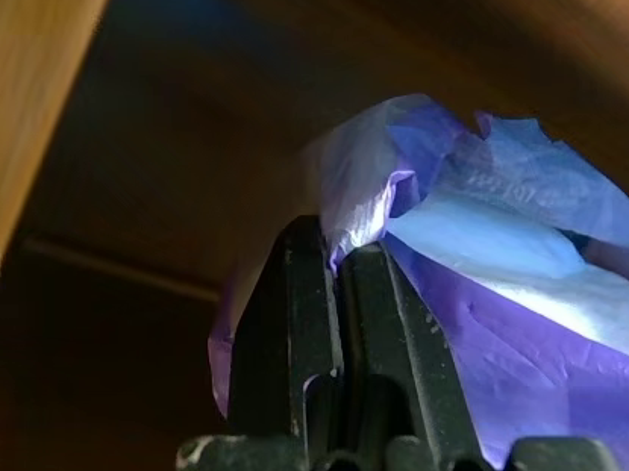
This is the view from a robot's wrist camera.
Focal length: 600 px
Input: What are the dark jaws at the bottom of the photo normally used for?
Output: They are used for gripping and picking up objects.
Input: i need the depth for pixel [522, 171]
Tell me briefly.
Output: Roughly 13.6 cm.
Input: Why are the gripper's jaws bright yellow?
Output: They aren't yellow; they're black.
Input: please estimate depth for the point @ [528, 297]
Tell me briefly.
Output: Close to 12.1 cm.
Input: Using depth, how far is pixel [529, 377] from the point @ [528, 297]? Answer in a sentence.
Output: It's about 1.6 cm.
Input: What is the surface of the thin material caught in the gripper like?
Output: It is crinkled and slightly shiny, with folds and creases running through it.
Input: Next: depth of pixel [529, 377] minus depth of pixel [349, 264]. Tell me briefly.
Output: Close to 2.7 cm.
